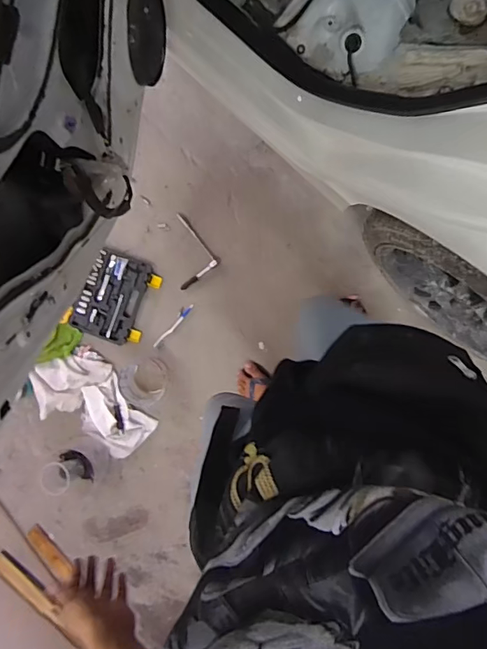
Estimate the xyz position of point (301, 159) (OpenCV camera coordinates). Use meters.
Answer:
(0.140, -0.396, 1.121)

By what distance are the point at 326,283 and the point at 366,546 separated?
1240mm

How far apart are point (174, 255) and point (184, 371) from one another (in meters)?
0.372

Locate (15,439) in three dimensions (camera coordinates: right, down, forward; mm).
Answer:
(-778, 393, 1591)

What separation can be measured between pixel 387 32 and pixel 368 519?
103.8cm

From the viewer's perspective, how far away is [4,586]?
5.305 ft

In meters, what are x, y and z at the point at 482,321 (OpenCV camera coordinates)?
(0.560, -0.007, 1.091)

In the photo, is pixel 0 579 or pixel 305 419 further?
pixel 0 579

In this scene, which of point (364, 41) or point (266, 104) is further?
point (266, 104)

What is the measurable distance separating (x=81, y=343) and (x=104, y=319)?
0.366ft

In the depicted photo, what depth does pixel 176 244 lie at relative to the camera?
1478mm

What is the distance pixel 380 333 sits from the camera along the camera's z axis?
549mm

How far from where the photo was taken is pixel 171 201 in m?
1.488

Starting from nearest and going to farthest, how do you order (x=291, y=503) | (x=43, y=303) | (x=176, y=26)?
(x=291, y=503) → (x=43, y=303) → (x=176, y=26)

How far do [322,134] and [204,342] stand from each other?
74.2 centimetres

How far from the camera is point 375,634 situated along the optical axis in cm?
24.0

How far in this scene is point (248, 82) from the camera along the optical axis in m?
1.110

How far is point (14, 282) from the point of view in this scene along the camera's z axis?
1.908 ft

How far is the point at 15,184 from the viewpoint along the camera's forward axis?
30.62 inches

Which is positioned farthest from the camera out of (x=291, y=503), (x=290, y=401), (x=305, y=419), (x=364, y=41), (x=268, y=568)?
(x=364, y=41)

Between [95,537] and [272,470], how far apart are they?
1.454m

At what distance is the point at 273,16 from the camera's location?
111.8cm

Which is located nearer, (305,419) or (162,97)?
(305,419)
